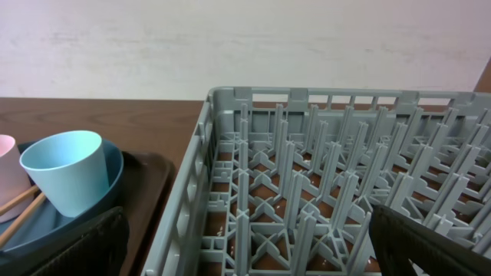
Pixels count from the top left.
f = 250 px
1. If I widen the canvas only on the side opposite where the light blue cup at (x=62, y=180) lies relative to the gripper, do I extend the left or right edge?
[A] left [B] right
B
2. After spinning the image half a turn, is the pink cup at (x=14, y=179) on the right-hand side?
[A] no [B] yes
B
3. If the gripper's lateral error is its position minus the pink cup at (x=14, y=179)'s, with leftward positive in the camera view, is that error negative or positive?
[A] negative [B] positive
A
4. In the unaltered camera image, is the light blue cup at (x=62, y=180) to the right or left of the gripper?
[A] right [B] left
B
